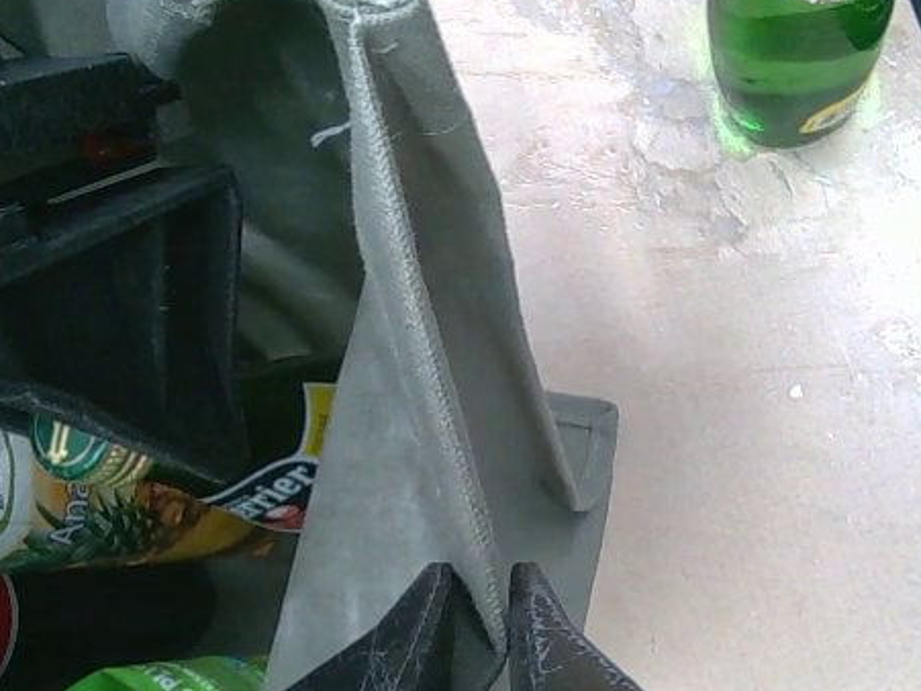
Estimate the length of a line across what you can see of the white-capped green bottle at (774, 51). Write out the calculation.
Actual size ≈ 6.3 cm
Opposite edges: (711, 51), (881, 51)
Apparent size = 881 − 711 = 170 px
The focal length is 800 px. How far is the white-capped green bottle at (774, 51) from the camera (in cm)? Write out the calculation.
Depth = focal length × actual size / apparent size = 800 × 6.3 / 170 = 29.6 cm
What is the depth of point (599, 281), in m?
0.375
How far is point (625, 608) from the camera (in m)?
0.350
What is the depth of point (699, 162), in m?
0.369
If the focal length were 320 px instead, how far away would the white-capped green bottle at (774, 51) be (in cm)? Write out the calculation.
Depth = focal length × actual size / apparent size = 320 × 6.3 / 170 = 11.9 cm
